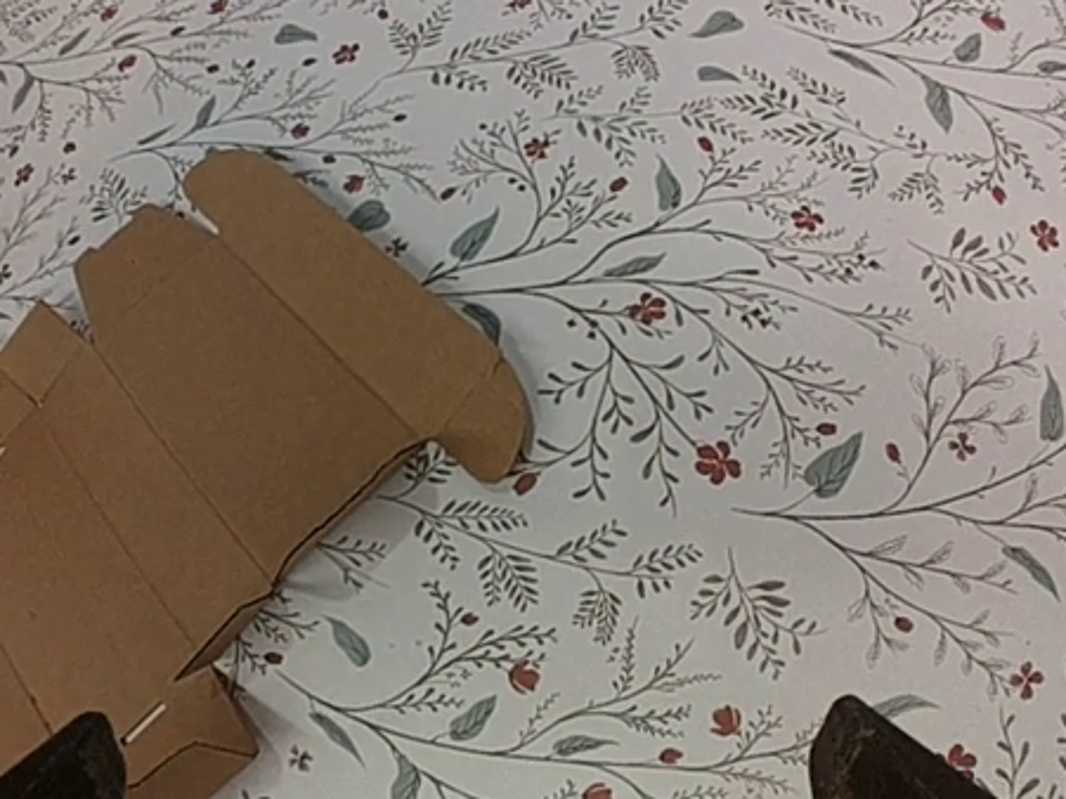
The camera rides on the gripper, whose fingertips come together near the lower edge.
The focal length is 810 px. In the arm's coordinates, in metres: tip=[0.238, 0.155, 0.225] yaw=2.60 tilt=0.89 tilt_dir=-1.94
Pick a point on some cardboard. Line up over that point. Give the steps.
Cardboard: at (105, 499)
Spot straight below the gripper: (585, 717)
Offset right in the picture ≈ -0.225 m
Offset up in the picture ≈ 0.100 m
Picture right, in the arm's axes = (cos(yaw), sin(yaw)) = (cos(2.60), sin(2.60)) = (-0.857, 0.516)
Picture up, in the arm's axes = (-sin(yaw), cos(yaw)) = (-0.516, -0.857)
Move = offset right · picture right + offset up · picture up = -0.225 · (-0.857, 0.516) + 0.100 · (-0.516, -0.857) = (0.141, -0.202) m
Target = tip + move = (0.238, 0.155) + (0.141, -0.202) = (0.379, -0.047) m
Length of the move = √(0.141² + (-0.202)²) = 0.246 m
Lined up already (within 0.02 m)? 0.246 ≥ 0.02, so no
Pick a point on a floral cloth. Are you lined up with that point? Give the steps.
Floral cloth: at (776, 145)
Spot straight below the gripper: (585, 717)
Offset right in the picture ≈ 0.118 m
Offset up in the picture ≈ 0.254 m
Picture right, in the arm's axes = (cos(yaw), sin(yaw)) = (cos(2.60), sin(2.60)) = (-0.857, 0.516)
Picture up, in the arm's axes = (-sin(yaw), cos(yaw)) = (-0.516, -0.857)
Move = offset right · picture right + offset up · picture up = 0.118 · (-0.857, 0.516) + 0.254 · (-0.516, -0.857) = (-0.232, -0.157) m
Target = tip + move = (0.238, 0.155) + (-0.232, -0.157) = (0.006, -0.002) m
Length of the move = √((-0.232)² + (-0.157)²) = 0.280 m
Lined up (within 0.02 m)? 0.280 ≥ 0.02, so no
